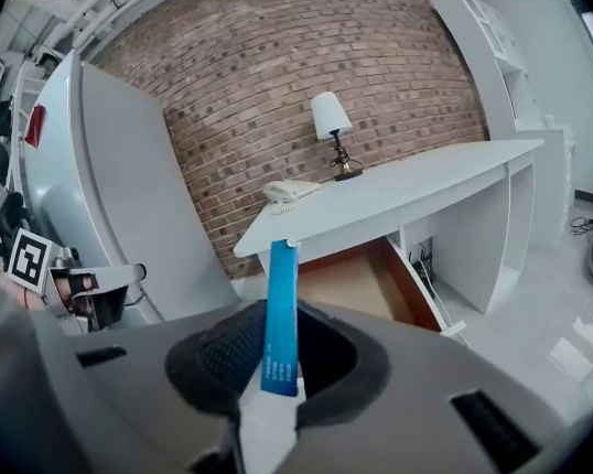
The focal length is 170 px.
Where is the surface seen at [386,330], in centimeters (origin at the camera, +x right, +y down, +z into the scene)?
(4.2, 4.4, 7.0)

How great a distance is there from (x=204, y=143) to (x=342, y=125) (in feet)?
2.222

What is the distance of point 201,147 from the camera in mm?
705

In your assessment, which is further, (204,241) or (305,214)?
(204,241)

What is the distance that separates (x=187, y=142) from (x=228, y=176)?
11.98 inches

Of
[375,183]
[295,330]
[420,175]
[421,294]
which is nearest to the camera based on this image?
[295,330]

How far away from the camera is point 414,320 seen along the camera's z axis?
1.058 ft

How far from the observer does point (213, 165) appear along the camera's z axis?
0.748 metres

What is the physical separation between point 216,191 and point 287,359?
2.878ft

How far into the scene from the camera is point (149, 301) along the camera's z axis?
36.5 cm

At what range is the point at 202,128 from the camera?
0.671 meters

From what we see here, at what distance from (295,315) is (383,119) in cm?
102.7

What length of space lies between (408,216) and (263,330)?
1.203 ft

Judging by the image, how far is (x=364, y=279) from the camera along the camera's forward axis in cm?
44.1

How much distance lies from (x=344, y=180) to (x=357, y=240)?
0.436m

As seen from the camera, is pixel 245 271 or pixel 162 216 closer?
pixel 162 216

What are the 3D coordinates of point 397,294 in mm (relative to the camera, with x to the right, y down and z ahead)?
(253, 148, 385)

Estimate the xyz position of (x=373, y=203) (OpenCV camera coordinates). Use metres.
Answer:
(0.149, -0.063, 0.307)

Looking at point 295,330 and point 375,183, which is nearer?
point 295,330

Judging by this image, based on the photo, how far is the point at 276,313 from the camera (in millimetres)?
102

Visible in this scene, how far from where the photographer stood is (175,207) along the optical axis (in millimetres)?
599

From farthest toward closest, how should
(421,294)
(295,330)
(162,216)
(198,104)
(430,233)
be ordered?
1. (430,233)
2. (198,104)
3. (162,216)
4. (421,294)
5. (295,330)

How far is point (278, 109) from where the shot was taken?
67.7 cm
